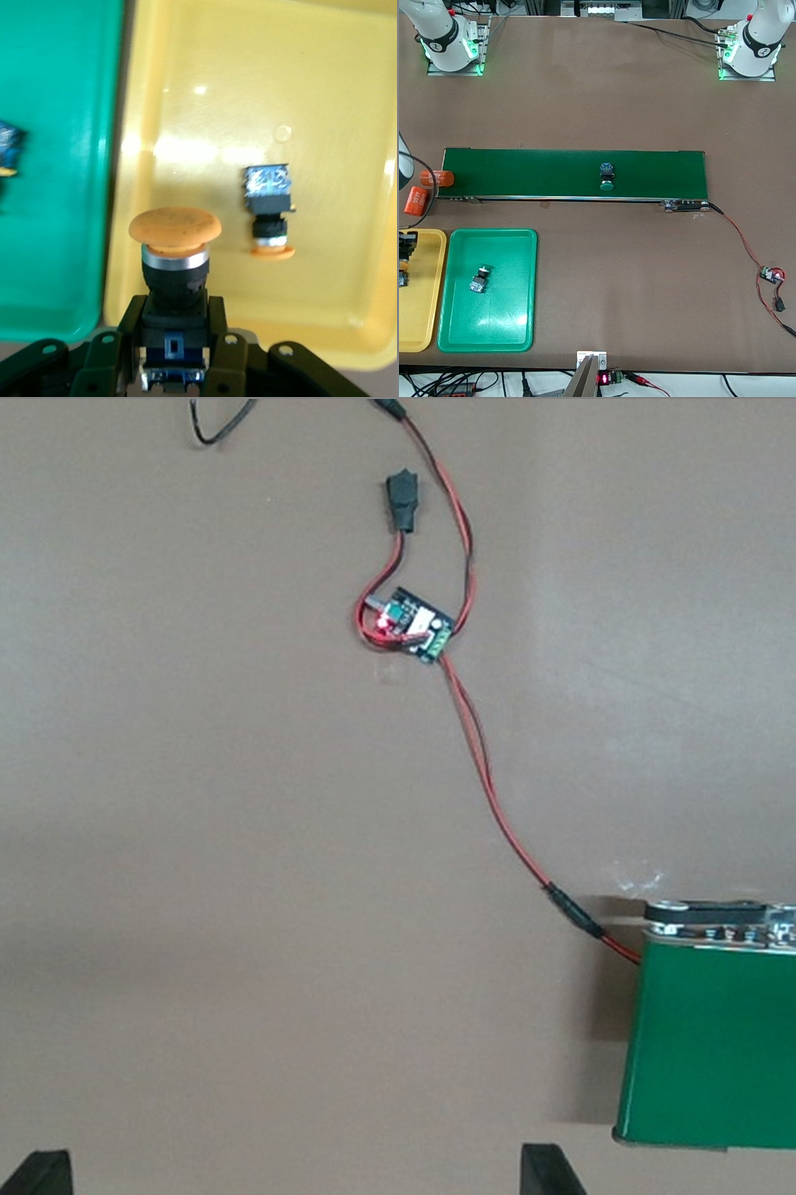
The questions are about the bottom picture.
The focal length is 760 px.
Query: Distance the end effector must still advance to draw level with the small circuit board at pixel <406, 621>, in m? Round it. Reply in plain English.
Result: Only counting the approach direction, the small circuit board at pixel <406, 621> is forward of the fingertip plane by 0.39 m.
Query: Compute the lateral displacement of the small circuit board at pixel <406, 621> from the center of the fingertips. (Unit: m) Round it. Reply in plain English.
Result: Compared with the fingertips, the small circuit board at pixel <406, 621> sits off to the side by 0.05 m right.
